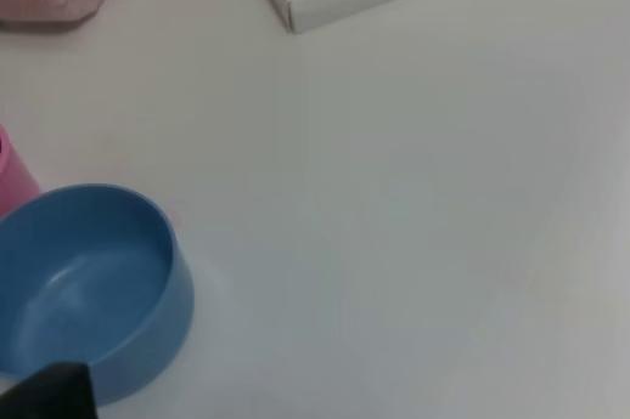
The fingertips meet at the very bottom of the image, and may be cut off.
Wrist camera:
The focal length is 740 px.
Moving straight along its axis, the tool tip reaches the level of the blue bowl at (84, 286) after 0.29 metres.
To center on the blue bowl, the arm must translate left.
